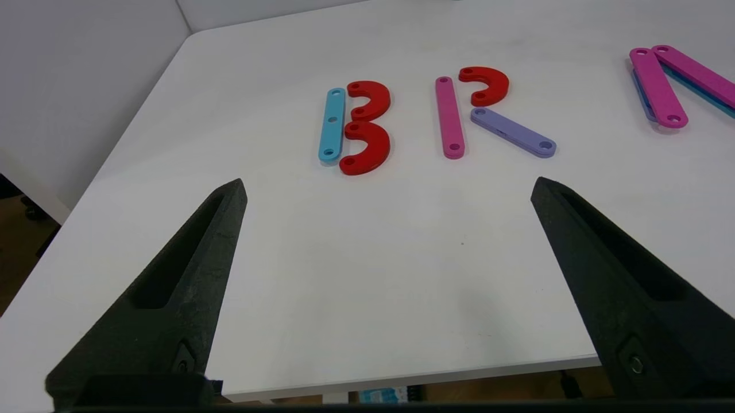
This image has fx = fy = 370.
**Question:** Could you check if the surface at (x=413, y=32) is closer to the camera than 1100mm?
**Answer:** Yes.

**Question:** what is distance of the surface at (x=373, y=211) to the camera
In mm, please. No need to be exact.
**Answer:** 298

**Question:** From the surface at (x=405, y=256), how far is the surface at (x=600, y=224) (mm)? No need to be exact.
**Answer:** 177

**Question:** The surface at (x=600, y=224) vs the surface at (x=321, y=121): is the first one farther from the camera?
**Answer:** No.

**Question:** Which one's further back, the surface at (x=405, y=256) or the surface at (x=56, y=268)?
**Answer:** surface at (x=56, y=268)

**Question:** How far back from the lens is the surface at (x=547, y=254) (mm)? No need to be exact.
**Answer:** 247

